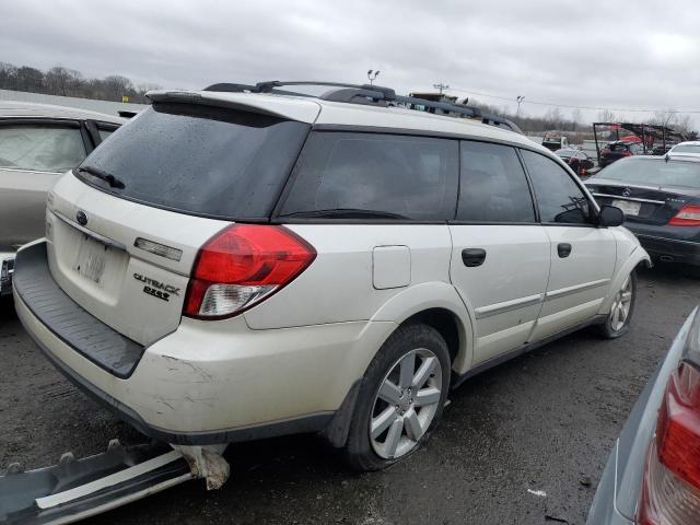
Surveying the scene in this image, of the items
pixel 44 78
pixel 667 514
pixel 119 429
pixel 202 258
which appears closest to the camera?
pixel 667 514

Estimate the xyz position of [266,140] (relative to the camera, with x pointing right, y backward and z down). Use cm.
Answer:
(-34, -221, -49)

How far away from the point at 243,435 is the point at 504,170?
7.13 feet

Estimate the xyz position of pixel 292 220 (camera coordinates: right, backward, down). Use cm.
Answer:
(-22, -212, -16)

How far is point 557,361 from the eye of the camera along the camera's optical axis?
4273mm

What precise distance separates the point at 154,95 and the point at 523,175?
219 centimetres

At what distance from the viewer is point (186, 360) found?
192cm

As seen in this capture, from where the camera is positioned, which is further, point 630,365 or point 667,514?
point 630,365

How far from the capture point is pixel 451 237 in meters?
2.69

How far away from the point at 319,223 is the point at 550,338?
2371 mm

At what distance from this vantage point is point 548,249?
3.38 metres

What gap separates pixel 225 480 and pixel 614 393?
2.76 m

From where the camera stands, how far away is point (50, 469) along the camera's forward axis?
2.21 m

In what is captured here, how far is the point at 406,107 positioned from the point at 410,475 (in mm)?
2008

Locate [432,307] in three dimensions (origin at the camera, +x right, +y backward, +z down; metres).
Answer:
(0.39, -2.59, 0.21)

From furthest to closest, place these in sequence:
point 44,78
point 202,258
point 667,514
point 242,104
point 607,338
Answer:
point 44,78, point 607,338, point 242,104, point 202,258, point 667,514

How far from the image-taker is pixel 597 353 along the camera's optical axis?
449 centimetres

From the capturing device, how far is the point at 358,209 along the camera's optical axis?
2.37 meters

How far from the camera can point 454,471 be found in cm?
274

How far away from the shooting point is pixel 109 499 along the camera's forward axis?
2082mm

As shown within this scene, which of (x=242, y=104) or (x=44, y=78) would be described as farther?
(x=44, y=78)

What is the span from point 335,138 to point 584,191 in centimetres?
247

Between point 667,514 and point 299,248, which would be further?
point 299,248
